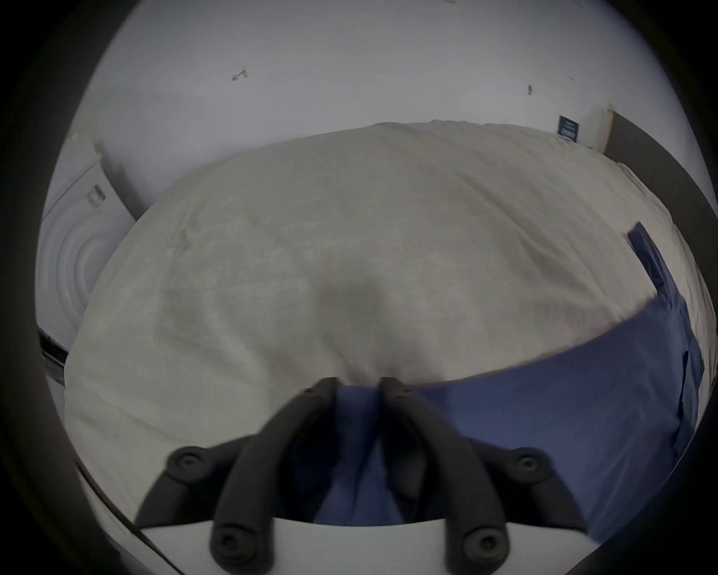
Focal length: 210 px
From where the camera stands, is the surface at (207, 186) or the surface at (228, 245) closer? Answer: the surface at (228, 245)
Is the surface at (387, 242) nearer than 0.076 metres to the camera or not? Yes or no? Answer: no
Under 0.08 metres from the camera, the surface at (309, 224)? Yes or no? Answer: no
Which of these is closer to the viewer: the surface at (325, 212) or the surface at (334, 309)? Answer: the surface at (334, 309)
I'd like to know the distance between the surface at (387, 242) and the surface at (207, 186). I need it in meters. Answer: 0.440 metres
